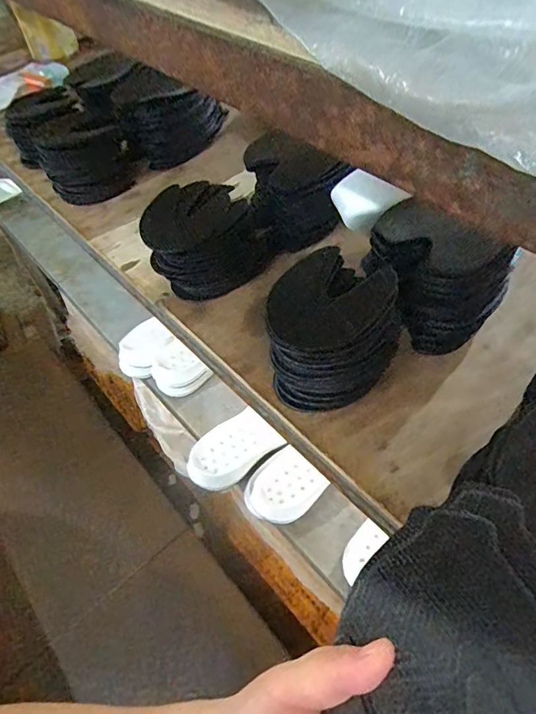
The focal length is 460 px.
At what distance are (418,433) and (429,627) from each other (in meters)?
0.210

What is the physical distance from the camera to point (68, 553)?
4.804 feet

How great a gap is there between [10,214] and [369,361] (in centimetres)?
138.8

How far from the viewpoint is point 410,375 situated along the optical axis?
1.457 feet

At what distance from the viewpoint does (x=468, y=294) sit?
0.417m

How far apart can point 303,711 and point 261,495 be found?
52.2cm

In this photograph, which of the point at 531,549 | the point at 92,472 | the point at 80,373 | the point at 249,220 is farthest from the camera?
the point at 80,373

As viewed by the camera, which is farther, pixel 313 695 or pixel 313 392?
pixel 313 392

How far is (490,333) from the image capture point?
467 mm

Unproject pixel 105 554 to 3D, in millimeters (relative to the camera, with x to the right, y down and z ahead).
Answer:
(-475, 580, 1362)

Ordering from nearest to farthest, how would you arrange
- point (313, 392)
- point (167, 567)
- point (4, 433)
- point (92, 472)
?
point (313, 392)
point (167, 567)
point (92, 472)
point (4, 433)

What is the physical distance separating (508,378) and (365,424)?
146mm

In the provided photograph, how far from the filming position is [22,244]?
54.48 inches

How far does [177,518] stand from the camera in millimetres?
1355

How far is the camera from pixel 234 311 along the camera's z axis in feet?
1.683

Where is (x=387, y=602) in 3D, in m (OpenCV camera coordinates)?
(0.058, 0.118, 0.224)

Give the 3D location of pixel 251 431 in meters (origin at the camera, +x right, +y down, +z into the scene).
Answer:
(-0.028, 0.125, 0.783)

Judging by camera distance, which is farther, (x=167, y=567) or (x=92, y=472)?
(x=92, y=472)

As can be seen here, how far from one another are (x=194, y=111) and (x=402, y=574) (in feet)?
2.208

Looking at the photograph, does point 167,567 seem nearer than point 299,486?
No

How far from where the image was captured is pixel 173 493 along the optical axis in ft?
5.934

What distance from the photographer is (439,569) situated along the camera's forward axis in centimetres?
23.2

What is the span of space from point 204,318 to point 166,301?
5.4 centimetres
